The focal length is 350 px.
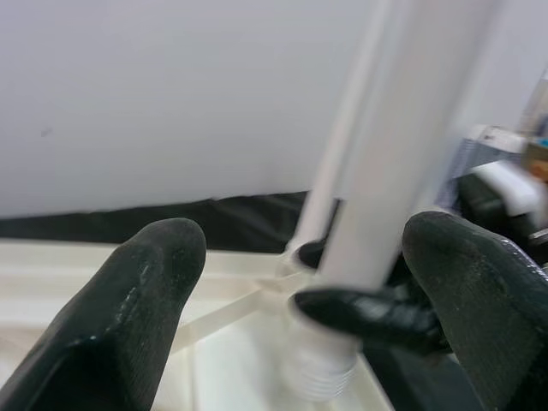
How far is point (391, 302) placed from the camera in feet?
0.576

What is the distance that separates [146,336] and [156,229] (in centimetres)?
2.9

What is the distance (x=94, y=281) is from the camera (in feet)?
0.213

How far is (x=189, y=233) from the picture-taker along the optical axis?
9.2 cm

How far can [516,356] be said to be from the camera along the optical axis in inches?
2.40

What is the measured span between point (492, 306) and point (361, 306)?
0.368 ft

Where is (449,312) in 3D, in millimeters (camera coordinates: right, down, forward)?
(40, 25, 81)

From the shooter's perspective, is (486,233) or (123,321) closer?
(123,321)

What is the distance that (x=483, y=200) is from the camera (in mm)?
161

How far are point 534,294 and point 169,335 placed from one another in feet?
0.241

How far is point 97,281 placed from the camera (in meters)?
0.064

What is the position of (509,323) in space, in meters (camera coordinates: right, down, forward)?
(0.042, 0.021, 0.062)

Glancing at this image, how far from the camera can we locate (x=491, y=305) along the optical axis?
0.067m

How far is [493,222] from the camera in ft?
0.528

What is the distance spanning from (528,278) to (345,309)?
0.393 feet

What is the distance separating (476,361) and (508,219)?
11.2cm

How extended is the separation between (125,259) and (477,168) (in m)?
0.163

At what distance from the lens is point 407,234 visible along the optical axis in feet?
0.333

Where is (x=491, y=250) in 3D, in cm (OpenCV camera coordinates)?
(4.4, 0.9, 7.1)
